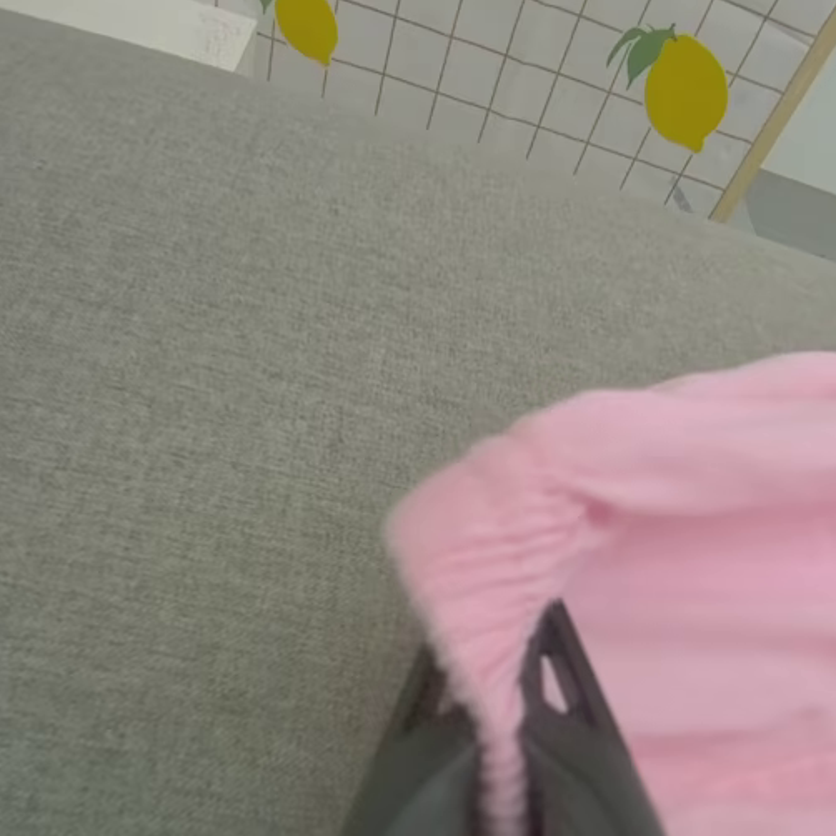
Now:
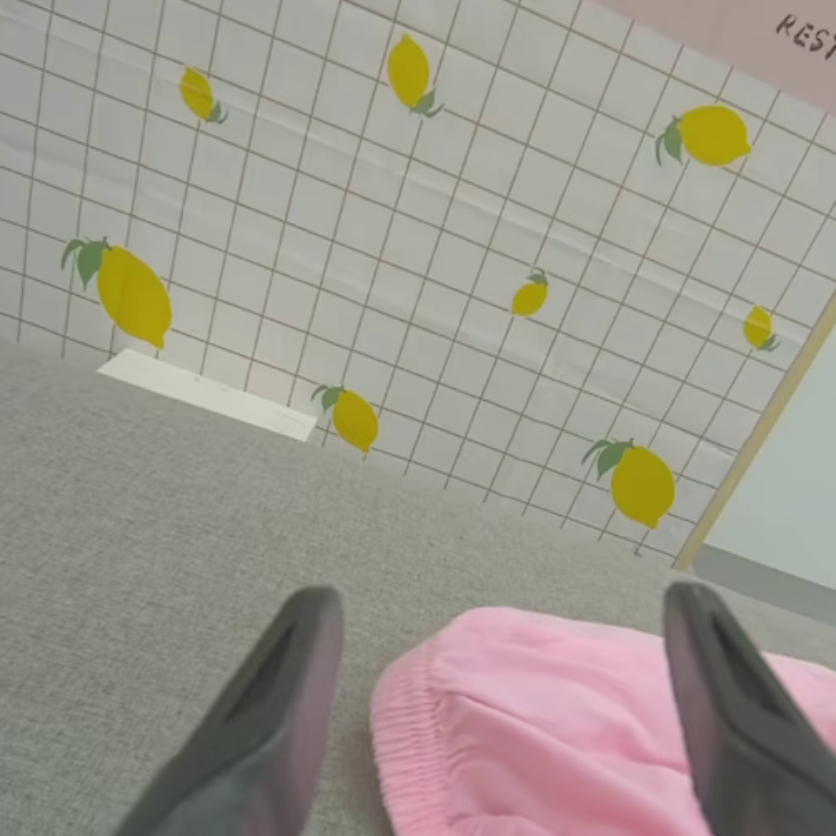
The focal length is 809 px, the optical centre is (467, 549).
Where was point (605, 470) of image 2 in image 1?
[637, 73]
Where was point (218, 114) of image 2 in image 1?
out of view
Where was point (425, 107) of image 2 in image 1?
out of view
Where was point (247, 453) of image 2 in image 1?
[41, 78]
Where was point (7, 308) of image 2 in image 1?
out of view
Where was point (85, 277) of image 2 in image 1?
out of view
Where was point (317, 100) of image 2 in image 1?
out of view
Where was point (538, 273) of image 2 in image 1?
out of view
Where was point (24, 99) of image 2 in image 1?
out of view
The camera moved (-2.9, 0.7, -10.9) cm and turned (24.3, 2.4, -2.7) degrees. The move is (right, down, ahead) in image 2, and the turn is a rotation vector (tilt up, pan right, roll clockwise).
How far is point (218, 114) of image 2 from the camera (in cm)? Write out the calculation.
Match in image 1: out of view, so can't triangulate
Estimated depth ~ 75.2 cm
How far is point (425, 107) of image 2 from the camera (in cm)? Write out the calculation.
Match in image 1: out of view, so can't triangulate
Estimated depth ~ 74.3 cm
